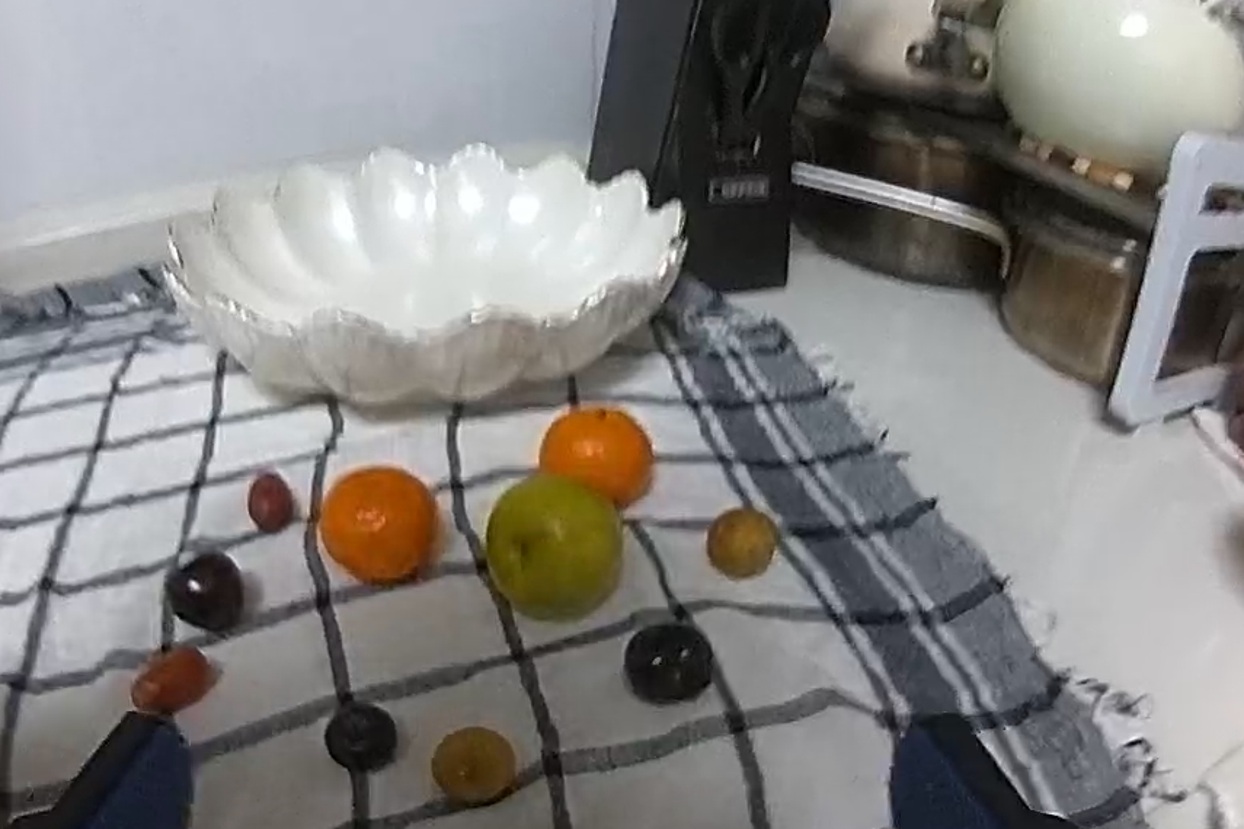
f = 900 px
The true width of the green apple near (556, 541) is 4.6 cm.
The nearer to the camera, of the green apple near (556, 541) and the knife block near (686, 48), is the green apple.
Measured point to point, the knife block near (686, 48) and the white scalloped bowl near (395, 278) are 22.8 cm apart.
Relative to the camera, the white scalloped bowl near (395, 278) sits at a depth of 55.5 cm.
